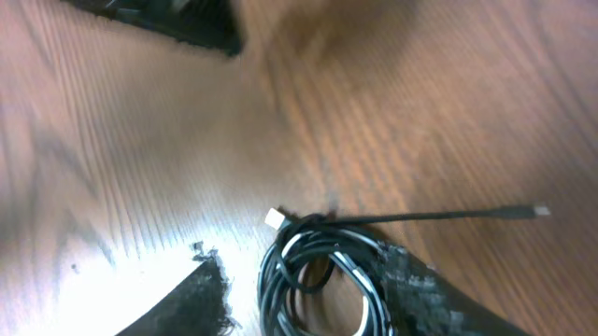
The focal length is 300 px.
Between the surface at (130, 249) and the surface at (24, 85), the more distant from the lens is the surface at (24, 85).
Comparing the surface at (149, 96) and the surface at (435, 215), the smaller distance from the camera belongs to the surface at (435, 215).
Of the surface at (137, 222) and the surface at (136, 42), the more distant from the viewpoint is the surface at (136, 42).
Straight-line distance, the surface at (136, 42) to the surface at (45, 206): 18 centimetres.
The surface at (45, 206) lies at roughly 28 centimetres from the camera.
